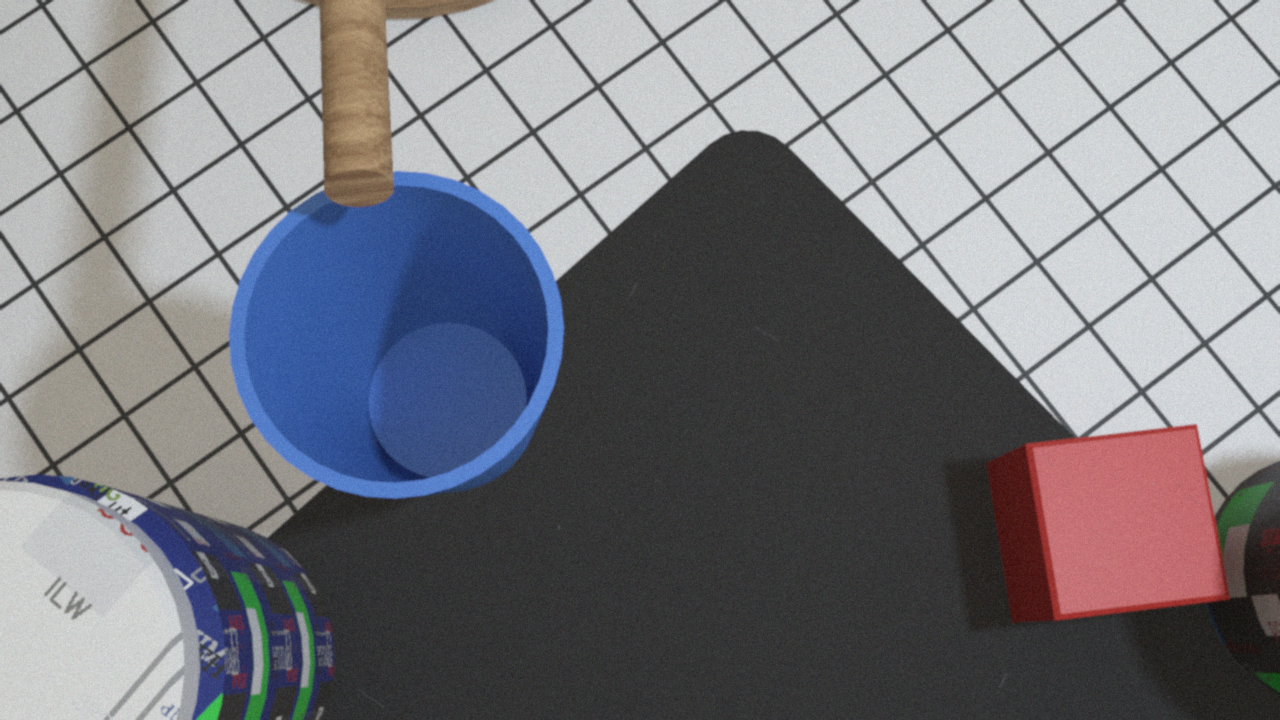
How much distance separates the camera from the spot at (1182, 400)? Roughly 45.3cm.
What's the difference between how far the spot at (785, 186) is and how far the cup seen at (398, 339) is from the camera? That's about 8.4cm.
Is the spot at (538, 368) set back farther from the camera than the spot at (1000, 463)? Write 1 for yes and 0 for no. 0
Between the spot at (535, 372) and the spot at (596, 361), which is further from where the shot was taken? The farther one is the spot at (596, 361).
How far from the cup seen at (398, 339) is the spot at (785, 186)? The distance is about 14.4cm.
Camera distance of the cube seen at (1106, 525)? 39.8cm or so.
Compute the depth of the spot at (319, 644) in camera coordinates. 41.0cm, roughly.
Report the point-to-point distance between the cube seen at (1106, 525) and the spot at (535, 372). The distance is about 16.5cm.
